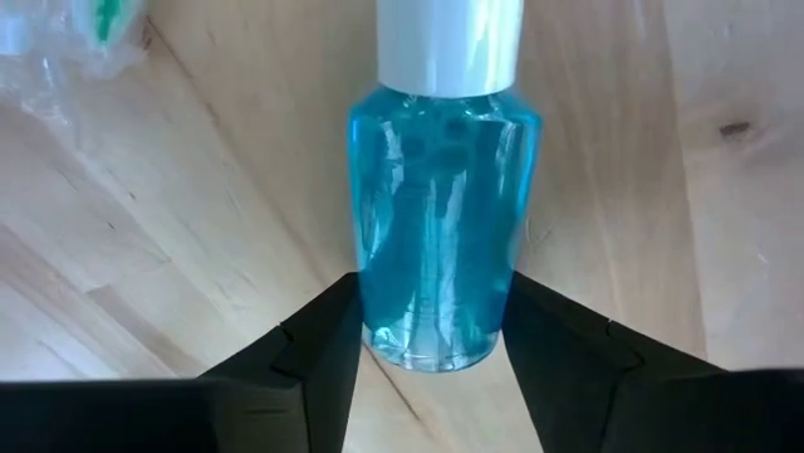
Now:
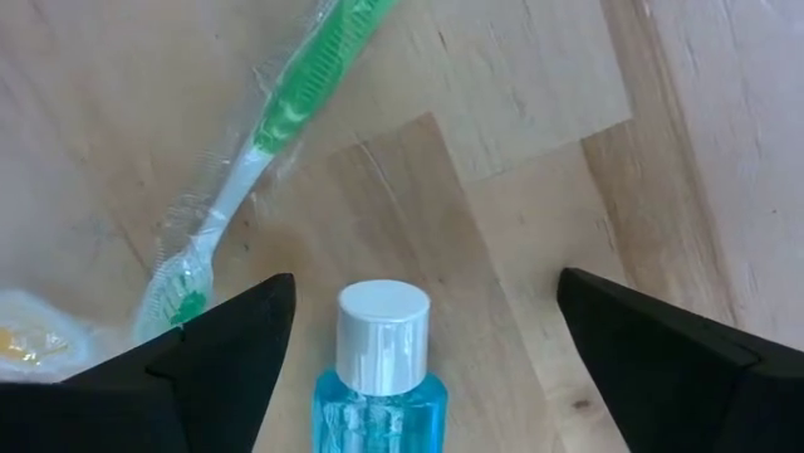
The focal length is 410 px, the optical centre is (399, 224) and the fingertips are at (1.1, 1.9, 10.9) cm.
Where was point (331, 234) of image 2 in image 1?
out of view
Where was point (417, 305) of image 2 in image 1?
out of view
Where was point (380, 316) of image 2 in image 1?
out of view
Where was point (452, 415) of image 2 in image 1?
[541, 154]
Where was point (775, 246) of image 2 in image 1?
out of view
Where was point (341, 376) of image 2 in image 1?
[387, 84]
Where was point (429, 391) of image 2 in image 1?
[519, 105]
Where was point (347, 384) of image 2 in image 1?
[398, 89]
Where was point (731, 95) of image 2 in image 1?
out of view
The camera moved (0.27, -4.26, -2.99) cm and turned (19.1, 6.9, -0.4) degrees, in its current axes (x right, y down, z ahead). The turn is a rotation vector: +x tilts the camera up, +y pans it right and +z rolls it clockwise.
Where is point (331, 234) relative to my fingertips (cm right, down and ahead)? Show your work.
Same point in image 1: out of view, so can't triangulate
Depth ≈ 10.7 cm
Right of the camera = (x - centre x) · depth / focal length = (331 - 399) · 10.7 / 410 = -1.8 cm
Down from the camera = (y - centre y) · depth / focal length = (234 - 224) · 10.7 / 410 = 0.3 cm
From the fingertips = (right, down, depth) - fingertips = (-1.8, 0.3, 10.7) - (1.1, 1.9, 10.9) = (-2.9, -1.6, -0.2) cm
Between the fingers? maybe
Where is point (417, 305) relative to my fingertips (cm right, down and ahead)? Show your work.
Same point in image 1: out of view, so can't triangulate
Depth ≈ 10.2 cm
Right of the camera = (x - centre x) · depth / focal length = (417 - 399) · 10.2 / 410 = 0.4 cm
Down from the camera = (y - centre y) · depth / focal length = (305 - 224) · 10.2 / 410 = 2.0 cm
From the fingertips = (right, down, depth) - fingertips = (0.4, 2.0, 10.2) - (1.1, 1.9, 10.9) = (-0.7, 0.1, -0.7) cm
Between the fingers? yes
